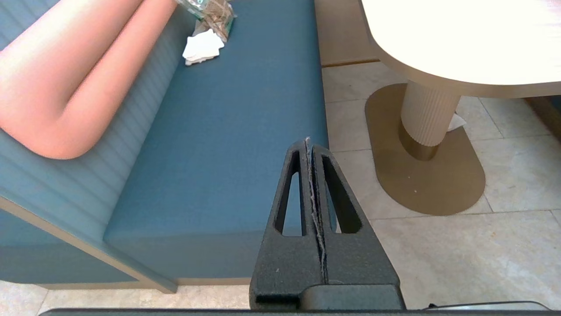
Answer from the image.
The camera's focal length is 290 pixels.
How wide is the table pedestal from the gripper's point of view, in feet?
=> 1.5 ft
How far back from the lens is the table pedestal, in feet?
=> 4.1 ft
